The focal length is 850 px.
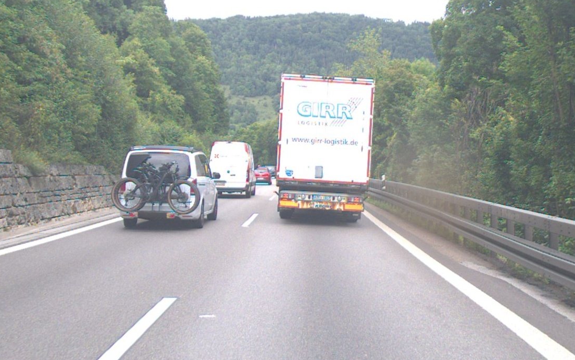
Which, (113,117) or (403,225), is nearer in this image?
(403,225)

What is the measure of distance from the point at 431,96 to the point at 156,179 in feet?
145

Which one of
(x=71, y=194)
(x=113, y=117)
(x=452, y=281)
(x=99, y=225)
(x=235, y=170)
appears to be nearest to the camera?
(x=452, y=281)

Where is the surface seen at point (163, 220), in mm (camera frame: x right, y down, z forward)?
(-2611, 805, 18084)

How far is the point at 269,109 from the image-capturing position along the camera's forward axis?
2261 centimetres

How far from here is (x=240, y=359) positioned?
22.2 ft

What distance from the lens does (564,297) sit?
10879 millimetres

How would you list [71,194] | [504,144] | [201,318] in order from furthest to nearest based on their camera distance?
1. [504,144]
2. [71,194]
3. [201,318]

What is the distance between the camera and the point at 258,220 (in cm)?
2430

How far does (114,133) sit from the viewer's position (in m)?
30.4

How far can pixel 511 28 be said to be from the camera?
3139 centimetres

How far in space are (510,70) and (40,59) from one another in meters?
15.6

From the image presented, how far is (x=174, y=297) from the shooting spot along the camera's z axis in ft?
32.1

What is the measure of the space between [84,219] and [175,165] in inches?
209

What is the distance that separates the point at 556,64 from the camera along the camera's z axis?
24177 mm

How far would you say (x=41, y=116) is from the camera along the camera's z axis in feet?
74.1

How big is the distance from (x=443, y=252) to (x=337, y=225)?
6.54 meters

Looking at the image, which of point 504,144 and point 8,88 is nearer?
point 8,88

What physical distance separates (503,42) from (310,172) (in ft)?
41.2

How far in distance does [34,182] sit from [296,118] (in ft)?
22.0

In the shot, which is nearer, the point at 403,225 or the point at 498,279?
the point at 498,279

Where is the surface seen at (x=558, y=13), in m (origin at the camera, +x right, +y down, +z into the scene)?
(7.72, -4.52, 23.71)

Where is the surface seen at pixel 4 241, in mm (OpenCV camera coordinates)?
(-5444, 1123, 16660)
